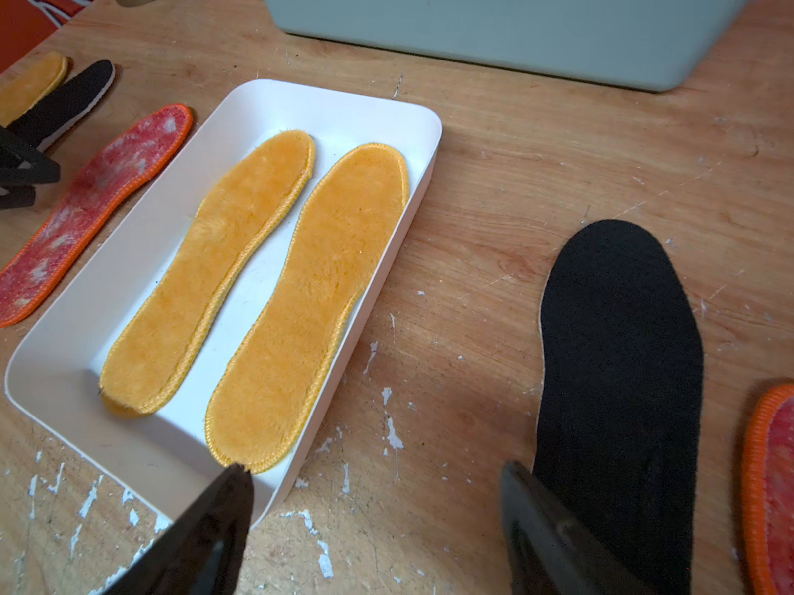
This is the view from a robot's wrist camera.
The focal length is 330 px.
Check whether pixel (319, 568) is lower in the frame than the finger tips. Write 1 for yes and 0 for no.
1

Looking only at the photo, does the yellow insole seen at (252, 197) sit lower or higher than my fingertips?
higher

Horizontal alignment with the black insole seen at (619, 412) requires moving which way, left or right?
right

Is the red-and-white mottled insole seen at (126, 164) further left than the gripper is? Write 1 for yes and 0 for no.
1

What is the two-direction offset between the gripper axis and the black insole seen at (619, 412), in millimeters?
128 mm to the right, 44 mm down

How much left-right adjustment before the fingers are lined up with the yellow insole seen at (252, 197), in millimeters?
97 mm to the left

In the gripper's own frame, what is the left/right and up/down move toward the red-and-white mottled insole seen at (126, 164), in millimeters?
236 mm to the left, 46 mm up

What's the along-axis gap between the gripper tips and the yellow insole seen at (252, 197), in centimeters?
20 cm

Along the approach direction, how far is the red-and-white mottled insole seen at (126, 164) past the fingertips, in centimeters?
27 cm

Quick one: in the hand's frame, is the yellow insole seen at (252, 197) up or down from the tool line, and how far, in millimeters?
31 mm up

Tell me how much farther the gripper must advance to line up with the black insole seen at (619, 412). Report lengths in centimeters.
7 cm

